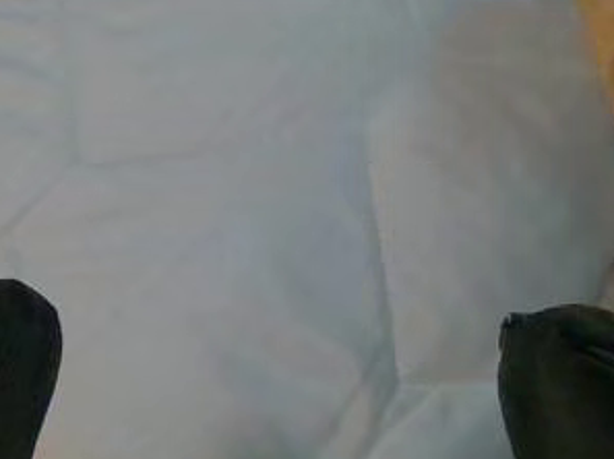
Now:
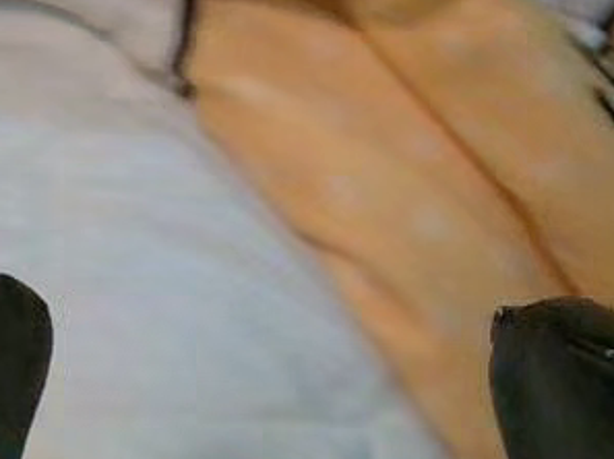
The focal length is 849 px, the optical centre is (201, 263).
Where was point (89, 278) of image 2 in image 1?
hidden
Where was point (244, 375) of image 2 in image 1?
[228, 439]
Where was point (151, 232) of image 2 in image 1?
[130, 297]
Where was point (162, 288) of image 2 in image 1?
[143, 355]
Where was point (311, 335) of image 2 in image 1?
[292, 394]
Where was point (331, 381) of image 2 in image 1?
[314, 439]
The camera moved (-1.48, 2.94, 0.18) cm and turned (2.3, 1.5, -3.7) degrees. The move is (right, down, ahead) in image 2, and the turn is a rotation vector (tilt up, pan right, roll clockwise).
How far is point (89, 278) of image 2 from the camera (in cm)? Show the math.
Match in image 1: hidden, so can't triangulate
Depth by eye ≈ 25.7 cm
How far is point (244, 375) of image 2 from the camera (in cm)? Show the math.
Match in image 1: (228, 439)
Lens distortion: small
With the camera's turn undone = (228, 439) rotated by (-2.3, -1.5, 3.7) degrees = (193, 475)
Shift in y = 475 - 375 = 100 px
Pixels from centre = 475 - 263 = 212 px
Depth = (focal length * move down - pixels from centre * move ahead) / shift = (849 * 2.94 - 212 * 0.18) / 100 = (2496.06 - 38.16) / 100 = 2457.9 / 100 = 24.6 cm
